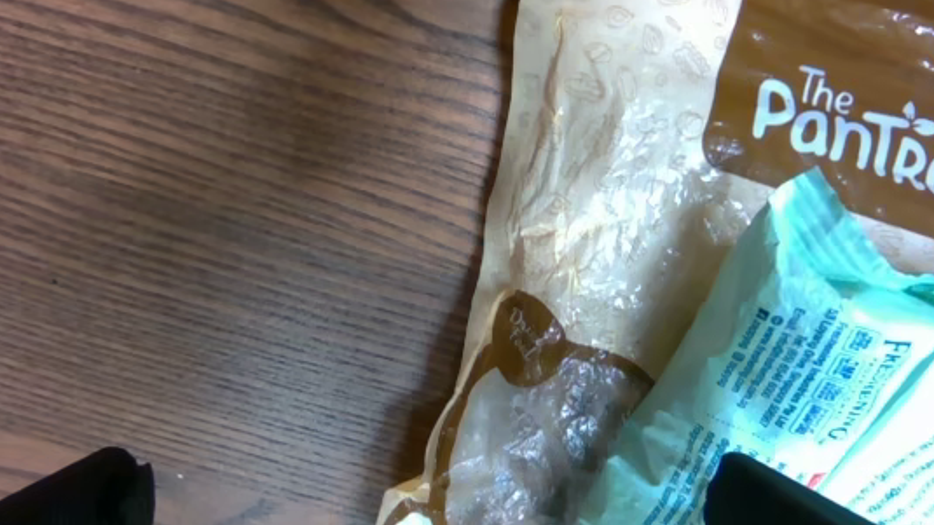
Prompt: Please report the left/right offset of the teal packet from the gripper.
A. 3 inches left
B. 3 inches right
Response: B

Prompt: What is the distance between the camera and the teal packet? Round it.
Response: 4 inches

